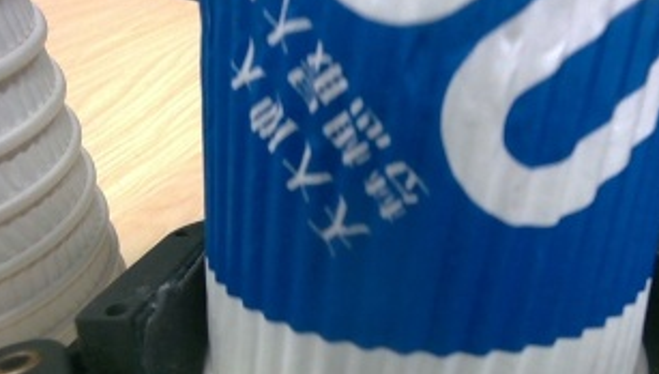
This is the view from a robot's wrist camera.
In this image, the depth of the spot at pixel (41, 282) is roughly 13.0 cm.
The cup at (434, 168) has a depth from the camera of 4.6 cm.
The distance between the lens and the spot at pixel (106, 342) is 6.4 cm.
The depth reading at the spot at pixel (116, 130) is 33.4 cm.
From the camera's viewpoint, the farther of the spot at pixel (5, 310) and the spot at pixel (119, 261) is the spot at pixel (119, 261).
